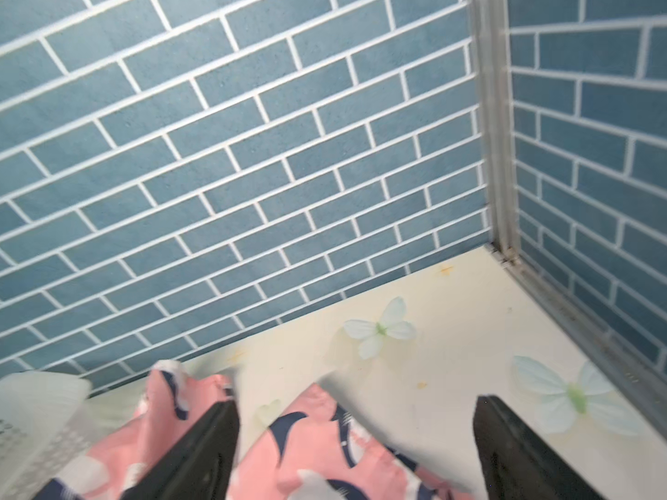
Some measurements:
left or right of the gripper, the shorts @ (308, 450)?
left
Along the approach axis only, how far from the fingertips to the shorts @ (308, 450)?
0.138 meters
